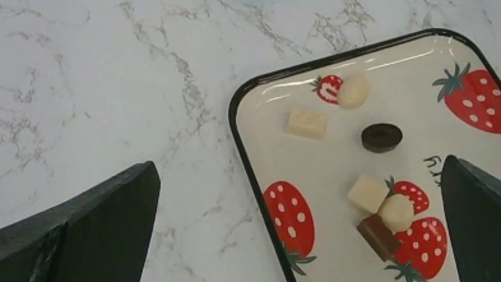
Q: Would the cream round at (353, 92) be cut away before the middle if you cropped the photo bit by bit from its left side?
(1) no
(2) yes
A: 1
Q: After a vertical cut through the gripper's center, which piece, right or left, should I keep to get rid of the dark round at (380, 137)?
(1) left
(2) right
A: 1
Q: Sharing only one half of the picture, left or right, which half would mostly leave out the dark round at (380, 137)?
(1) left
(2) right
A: 1
